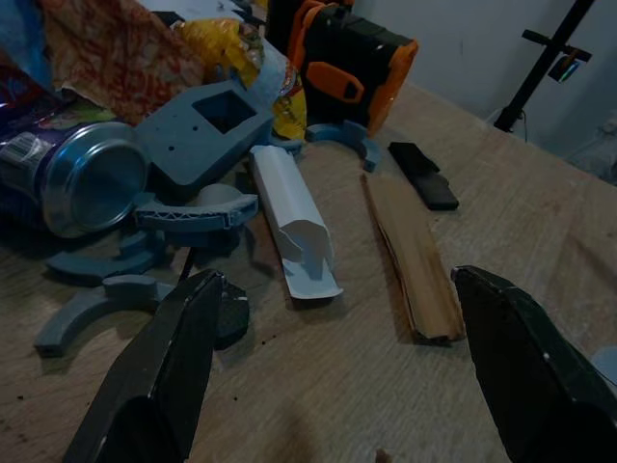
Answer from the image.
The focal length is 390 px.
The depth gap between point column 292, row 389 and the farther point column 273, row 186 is 2.5 in.
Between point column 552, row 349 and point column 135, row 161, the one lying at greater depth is point column 135, row 161.
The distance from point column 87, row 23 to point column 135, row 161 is 3.3 in.
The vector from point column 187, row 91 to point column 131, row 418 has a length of 9.0 in.
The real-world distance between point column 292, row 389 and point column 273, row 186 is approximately 4.6 in.
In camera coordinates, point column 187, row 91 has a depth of 9.9 in.
